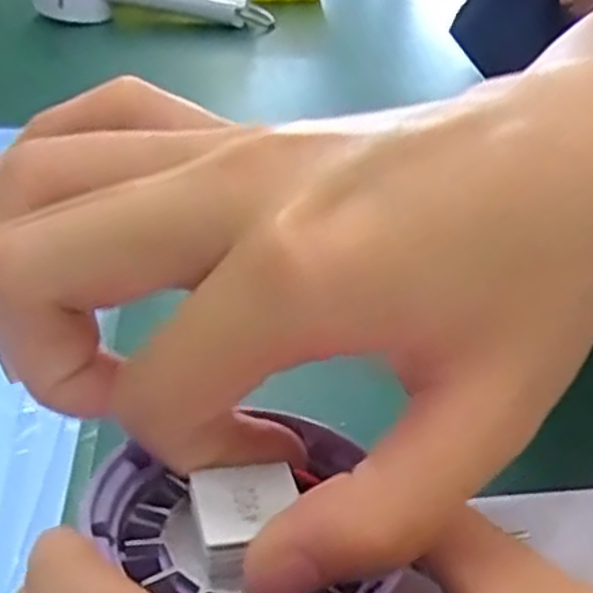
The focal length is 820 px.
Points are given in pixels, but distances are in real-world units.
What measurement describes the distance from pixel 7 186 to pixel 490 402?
10.1 centimetres

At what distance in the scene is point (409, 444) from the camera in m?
0.145

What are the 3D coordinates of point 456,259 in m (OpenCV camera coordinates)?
(0.029, -0.006, 0.146)

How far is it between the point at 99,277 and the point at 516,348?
0.077 metres

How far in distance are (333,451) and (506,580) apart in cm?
5.1

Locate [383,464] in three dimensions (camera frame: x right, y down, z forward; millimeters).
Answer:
(16, 30, 145)

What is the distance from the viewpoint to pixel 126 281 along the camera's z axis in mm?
154

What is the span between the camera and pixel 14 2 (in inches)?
27.84

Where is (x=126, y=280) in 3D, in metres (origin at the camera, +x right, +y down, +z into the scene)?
(-0.031, -0.003, 0.154)

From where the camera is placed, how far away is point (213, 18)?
2.302 ft

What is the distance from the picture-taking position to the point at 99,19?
0.701m

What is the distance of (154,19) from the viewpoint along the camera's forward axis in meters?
0.708

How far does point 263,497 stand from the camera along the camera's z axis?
15.9 centimetres

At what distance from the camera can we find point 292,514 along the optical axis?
14.4 cm

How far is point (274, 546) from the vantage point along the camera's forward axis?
0.141m
